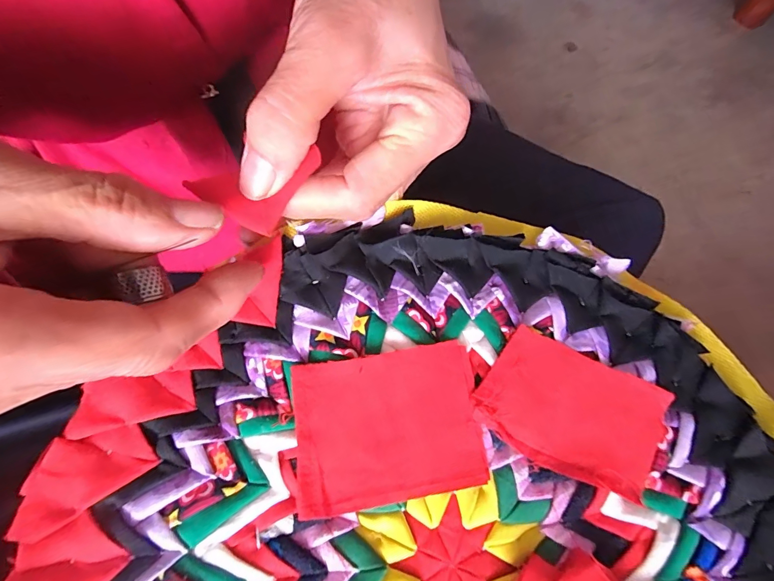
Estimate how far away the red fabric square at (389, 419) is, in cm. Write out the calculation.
Opposite edges: (295, 459), (480, 429)
Real size ≈ 7.3 cm
Size in pixels = √((480 - 295)² + (459 - 429)²) = 187 px
Focal length ≈ 390 px
Distance = focal length · real size / size in pixels = 390 · 7.3 / 187 = 15.2 cm
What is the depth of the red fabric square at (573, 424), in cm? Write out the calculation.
Opposite edges: (482, 378), (655, 457)
Real size ≈ 7.6 cm
Size in pixels = √((655 - 482)² + (457 - 378)²) = 190 px
Distance = focal length · real size / size in pixels = 390 · 7.6 / 190 = 15.6 cm
